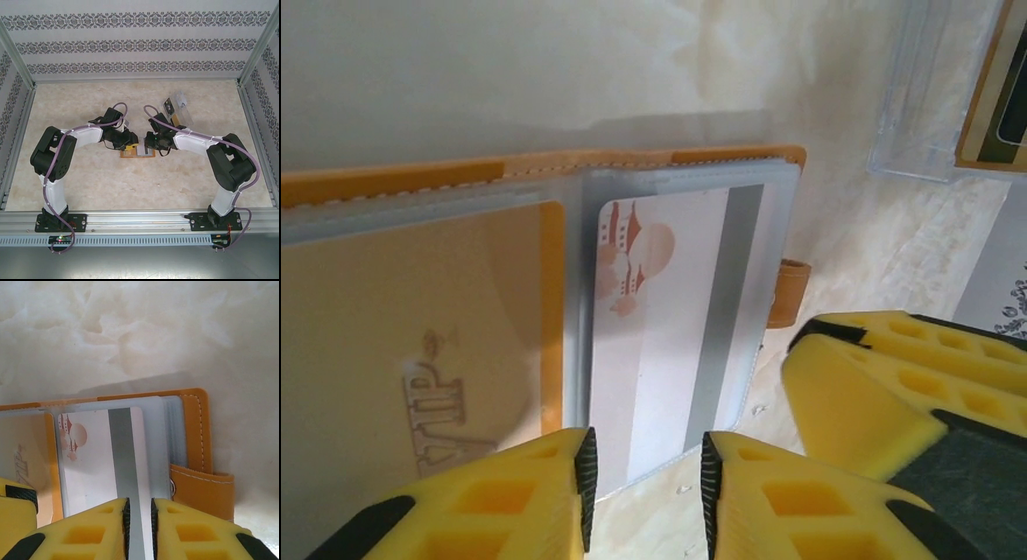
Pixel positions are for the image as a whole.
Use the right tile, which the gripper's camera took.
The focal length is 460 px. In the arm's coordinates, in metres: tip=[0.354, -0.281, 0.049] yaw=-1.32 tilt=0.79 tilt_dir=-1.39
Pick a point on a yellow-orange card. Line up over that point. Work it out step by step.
Yellow-orange card: at (432, 350)
Where the gripper would land: (591, 405)
Offset right in the image ≈ -0.030 m
Offset up in the image ≈ 0.029 m
Image right, in the arm's axes = (cos(yaw), sin(yaw)) = (cos(-1.32), sin(-1.32)) = (0.248, -0.969)
Image up, in the arm's axes = (-sin(yaw), cos(yaw)) = (0.969, 0.248)
Move = offset right * image right + offset up * image up = -0.030 * (0.248, -0.969) + 0.029 * (0.969, 0.248) = (0.021, 0.036) m
Target = tip + move = (0.354, -0.281) + (0.021, 0.036) = (0.375, -0.245) m
Length of the move = sqrt(0.021^2 + 0.036^2) = 0.042 m
Already lined up (within 0.02 m)? 0.042 >= 0.02, so no
